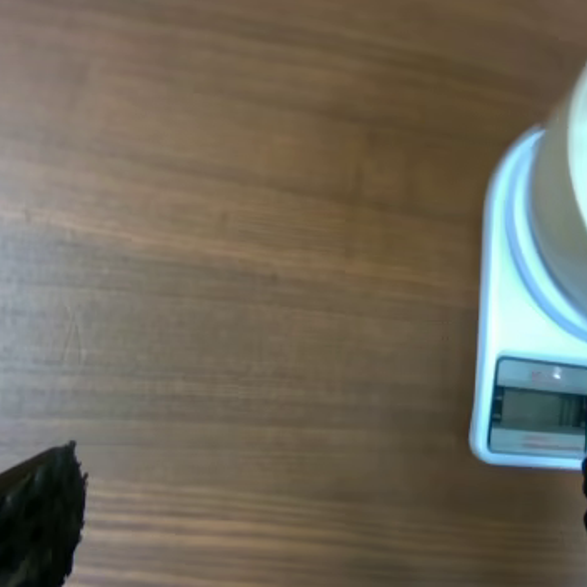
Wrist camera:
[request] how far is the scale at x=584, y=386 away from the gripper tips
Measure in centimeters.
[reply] ~27.2 centimetres
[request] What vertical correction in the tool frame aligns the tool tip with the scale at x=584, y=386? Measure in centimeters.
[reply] down: 12.4 centimetres
